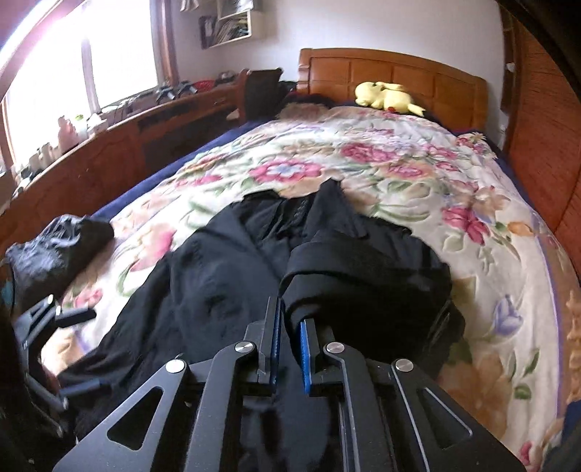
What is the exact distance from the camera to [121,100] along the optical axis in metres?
1.048

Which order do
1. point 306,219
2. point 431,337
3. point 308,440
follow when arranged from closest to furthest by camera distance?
point 308,440 → point 431,337 → point 306,219

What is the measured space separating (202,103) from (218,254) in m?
1.384

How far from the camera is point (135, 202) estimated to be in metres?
0.612

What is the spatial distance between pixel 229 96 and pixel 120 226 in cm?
139.9

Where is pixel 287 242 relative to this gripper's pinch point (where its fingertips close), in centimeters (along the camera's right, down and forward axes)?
(0.0, -4.5, 26.8)

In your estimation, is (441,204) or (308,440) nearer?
(308,440)

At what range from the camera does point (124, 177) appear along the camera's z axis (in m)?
0.936

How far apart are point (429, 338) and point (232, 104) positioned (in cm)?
181.0

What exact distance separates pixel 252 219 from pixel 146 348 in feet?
1.022

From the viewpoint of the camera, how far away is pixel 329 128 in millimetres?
1059

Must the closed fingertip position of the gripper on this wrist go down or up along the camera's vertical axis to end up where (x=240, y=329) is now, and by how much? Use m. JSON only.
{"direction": "down", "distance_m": 0.072}

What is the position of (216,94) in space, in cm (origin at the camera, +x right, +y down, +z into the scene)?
(-50.5, -109.5, 129.9)

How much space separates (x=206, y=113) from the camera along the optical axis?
1296mm

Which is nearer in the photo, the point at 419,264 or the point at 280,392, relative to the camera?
the point at 280,392

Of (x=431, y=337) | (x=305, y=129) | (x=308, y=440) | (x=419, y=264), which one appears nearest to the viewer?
(x=308, y=440)

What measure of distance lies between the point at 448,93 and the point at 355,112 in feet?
2.354

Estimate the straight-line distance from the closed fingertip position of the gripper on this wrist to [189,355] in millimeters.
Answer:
209

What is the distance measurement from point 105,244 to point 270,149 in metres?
0.680

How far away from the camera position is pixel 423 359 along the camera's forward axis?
219mm

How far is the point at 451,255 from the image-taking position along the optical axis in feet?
1.190

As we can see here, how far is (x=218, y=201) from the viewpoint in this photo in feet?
1.841

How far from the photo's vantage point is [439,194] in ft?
1.723

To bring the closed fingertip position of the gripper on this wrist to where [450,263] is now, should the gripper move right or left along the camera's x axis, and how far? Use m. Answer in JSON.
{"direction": "right", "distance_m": 0.304}

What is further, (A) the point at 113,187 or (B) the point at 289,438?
(A) the point at 113,187

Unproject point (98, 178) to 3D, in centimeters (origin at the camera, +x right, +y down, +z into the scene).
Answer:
(-93.7, -34.3, 80.2)

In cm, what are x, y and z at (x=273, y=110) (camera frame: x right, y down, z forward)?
(-8.8, -89.3, 128.7)
